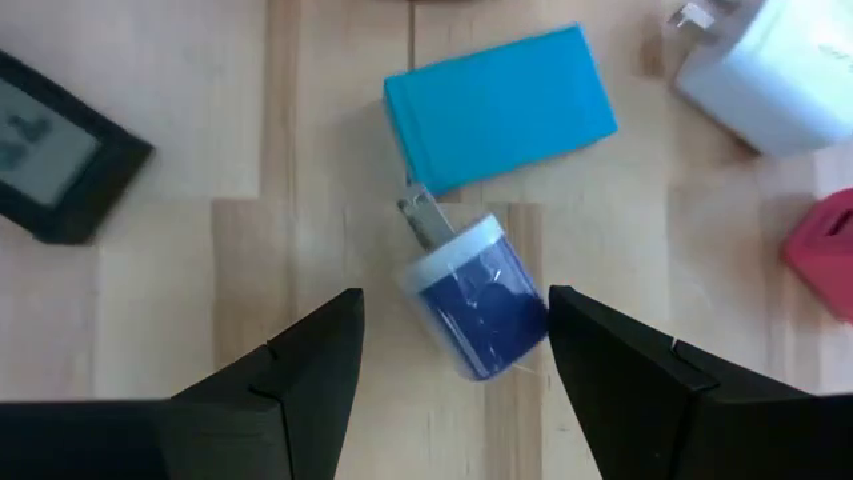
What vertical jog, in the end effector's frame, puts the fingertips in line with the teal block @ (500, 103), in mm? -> 47 up
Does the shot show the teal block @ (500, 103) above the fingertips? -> yes
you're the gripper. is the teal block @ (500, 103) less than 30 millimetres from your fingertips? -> no
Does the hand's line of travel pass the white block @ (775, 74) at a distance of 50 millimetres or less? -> no
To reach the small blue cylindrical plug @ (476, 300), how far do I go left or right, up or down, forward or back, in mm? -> 3 right, then 0 up, then 6 forward
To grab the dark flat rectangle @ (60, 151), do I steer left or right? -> left
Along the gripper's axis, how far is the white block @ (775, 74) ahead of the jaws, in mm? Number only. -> 44
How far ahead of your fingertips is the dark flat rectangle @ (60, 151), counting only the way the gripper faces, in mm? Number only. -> 22
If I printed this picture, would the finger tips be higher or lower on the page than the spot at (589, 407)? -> higher
